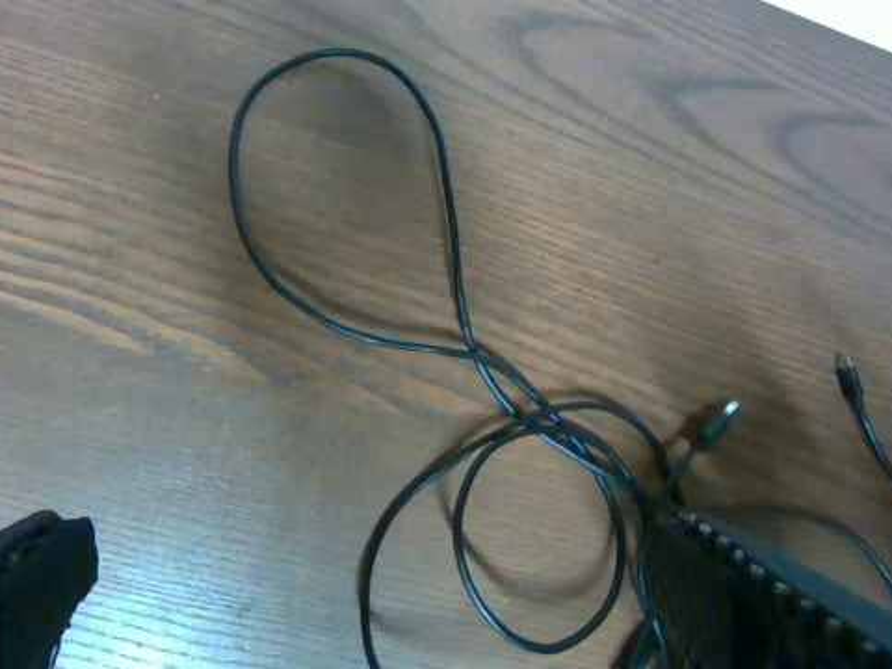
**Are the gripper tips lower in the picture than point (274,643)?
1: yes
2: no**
2

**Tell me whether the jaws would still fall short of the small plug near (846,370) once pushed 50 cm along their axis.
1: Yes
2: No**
2

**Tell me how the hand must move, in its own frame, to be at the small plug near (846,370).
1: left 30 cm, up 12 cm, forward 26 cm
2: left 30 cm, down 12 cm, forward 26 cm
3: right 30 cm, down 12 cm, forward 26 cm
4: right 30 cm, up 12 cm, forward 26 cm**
3

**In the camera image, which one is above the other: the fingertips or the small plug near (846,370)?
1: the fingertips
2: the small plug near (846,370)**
2

